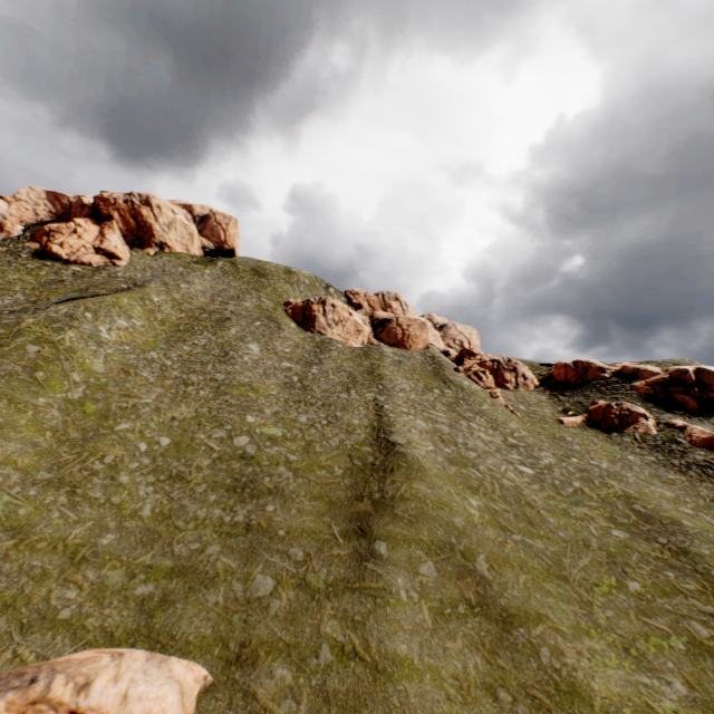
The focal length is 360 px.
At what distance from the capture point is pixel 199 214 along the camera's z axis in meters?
74.9

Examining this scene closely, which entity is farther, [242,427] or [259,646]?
[242,427]

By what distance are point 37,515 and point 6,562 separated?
287cm

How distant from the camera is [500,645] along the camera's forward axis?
1628cm

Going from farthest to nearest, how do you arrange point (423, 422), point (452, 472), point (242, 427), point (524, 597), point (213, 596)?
point (423, 422) → point (242, 427) → point (452, 472) → point (524, 597) → point (213, 596)

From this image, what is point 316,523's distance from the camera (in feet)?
71.8

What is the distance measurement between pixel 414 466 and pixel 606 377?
136 feet

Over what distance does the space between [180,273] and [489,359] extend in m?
53.7

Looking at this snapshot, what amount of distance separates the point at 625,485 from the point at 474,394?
680 inches

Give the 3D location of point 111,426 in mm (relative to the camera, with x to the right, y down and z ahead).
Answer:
(-18863, 5347, 27375)

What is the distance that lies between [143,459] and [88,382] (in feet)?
32.9

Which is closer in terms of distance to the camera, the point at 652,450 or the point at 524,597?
the point at 524,597

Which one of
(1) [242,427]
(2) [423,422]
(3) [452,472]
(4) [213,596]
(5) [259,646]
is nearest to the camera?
(5) [259,646]

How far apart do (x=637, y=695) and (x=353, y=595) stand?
1249 cm

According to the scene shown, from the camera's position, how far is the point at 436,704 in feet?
45.3

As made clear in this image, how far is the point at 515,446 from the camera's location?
35.7m

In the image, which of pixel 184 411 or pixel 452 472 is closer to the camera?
pixel 452 472

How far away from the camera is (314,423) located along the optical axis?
109 feet

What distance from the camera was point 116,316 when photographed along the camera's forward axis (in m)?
39.5

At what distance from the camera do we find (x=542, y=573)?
20.6 metres

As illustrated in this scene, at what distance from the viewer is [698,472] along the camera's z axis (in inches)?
1308

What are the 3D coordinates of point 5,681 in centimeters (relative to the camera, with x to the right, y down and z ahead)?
(-1128, 1039, 1145)

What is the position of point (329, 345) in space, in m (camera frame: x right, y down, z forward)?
(-4.02, -1.72, 52.47)
